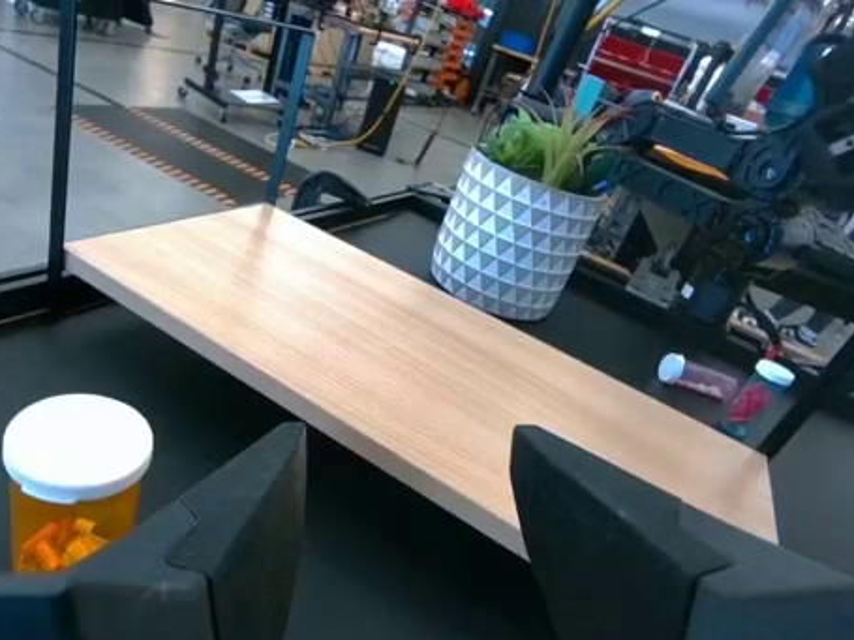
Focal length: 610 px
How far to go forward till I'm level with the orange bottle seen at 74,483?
approx. 5.7 cm
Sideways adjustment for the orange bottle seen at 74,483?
left 9.4 cm
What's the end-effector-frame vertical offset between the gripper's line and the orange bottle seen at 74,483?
down 4.4 cm
